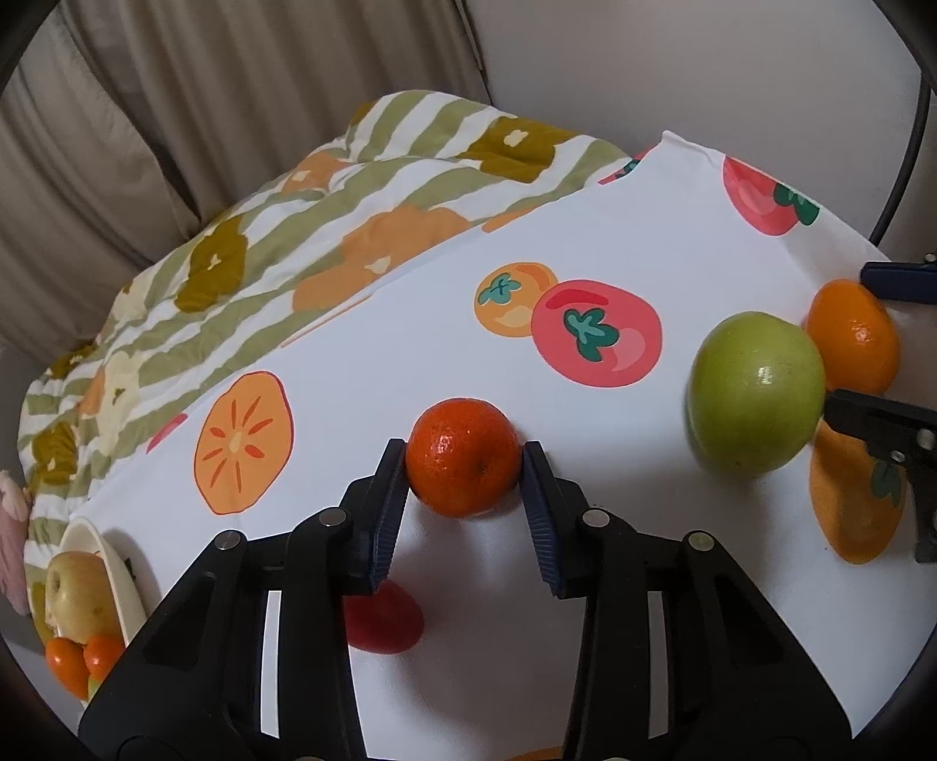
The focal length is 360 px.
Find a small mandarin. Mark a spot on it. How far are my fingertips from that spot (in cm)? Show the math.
Where the fingertips would meet: at (464, 453), depth ≈ 13.1 cm
Small mandarin: at (463, 457), depth ≈ 10.1 cm
Ahead = object depth - fingertip depth = 10.1 - 13.1 = -3.0 cm
Right of the fingertips ≈ 0.0 cm
Down from the fingertips ≈ -0.7 cm
Total distance = √(ahead² + right² + down²) = √((-3.0)² + 0.0² + (-0.7)²) = 3.1 cm
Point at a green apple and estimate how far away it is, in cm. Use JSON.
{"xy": [756, 393], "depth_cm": 7.9}
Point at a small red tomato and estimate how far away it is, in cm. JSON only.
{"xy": [381, 621], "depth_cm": 8.8}
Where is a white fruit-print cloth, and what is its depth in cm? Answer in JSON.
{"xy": [410, 328], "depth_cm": 18.1}
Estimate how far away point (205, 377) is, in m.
0.50
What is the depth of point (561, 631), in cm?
9.2
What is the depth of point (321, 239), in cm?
56.1
